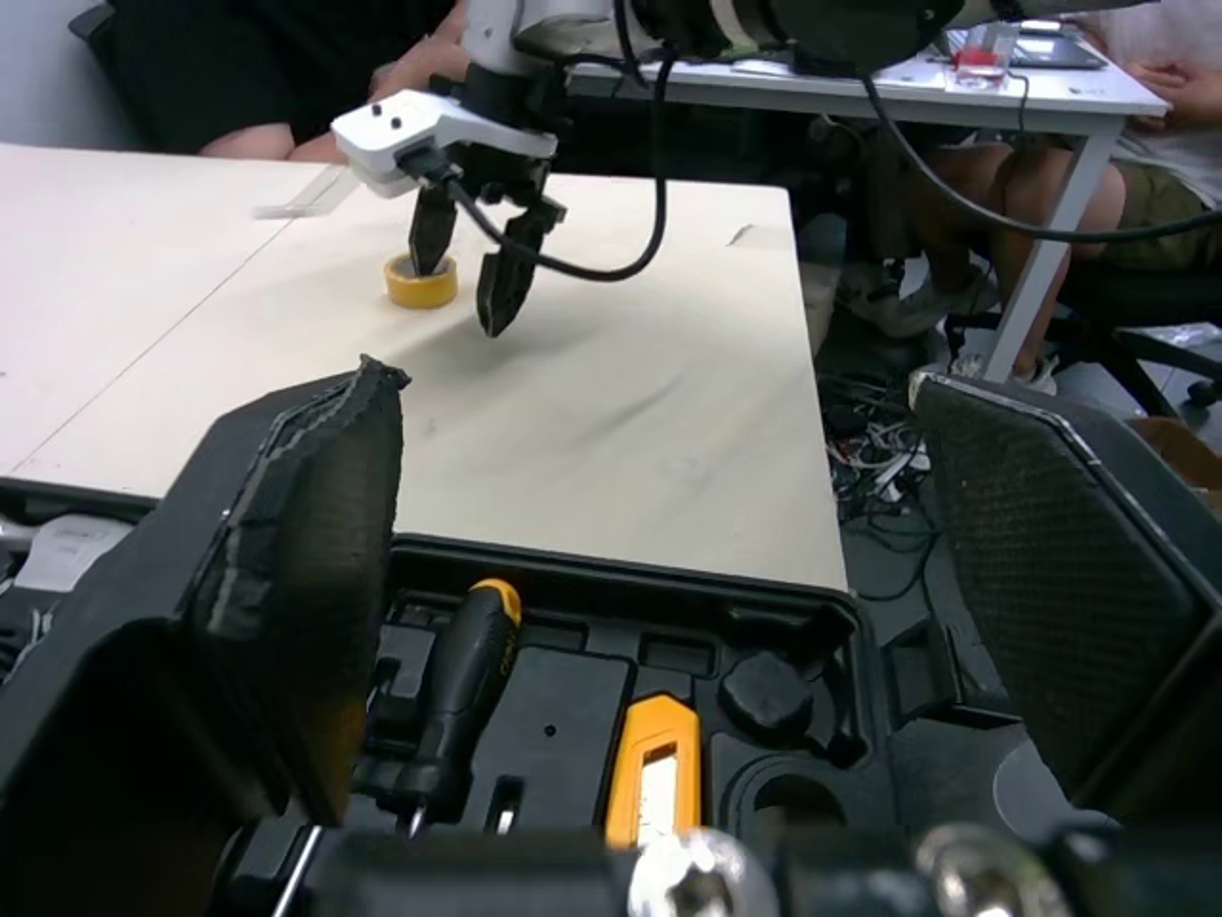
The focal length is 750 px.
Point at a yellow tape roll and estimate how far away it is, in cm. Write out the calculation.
Pixel: (409, 291)
Opposite edges: (386, 281), (457, 281)
Apparent span = 457 − 386 = 71 px
Actual span ≈ 4.4 cm
Distance from the camera = focal length × actual span / apparent span = 750 × 4.4 / 71 = 46.5 cm
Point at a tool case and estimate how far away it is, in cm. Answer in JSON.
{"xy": [180, 725], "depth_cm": 5.9}
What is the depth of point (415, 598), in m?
0.276
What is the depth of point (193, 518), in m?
0.061
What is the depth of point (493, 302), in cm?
42.2
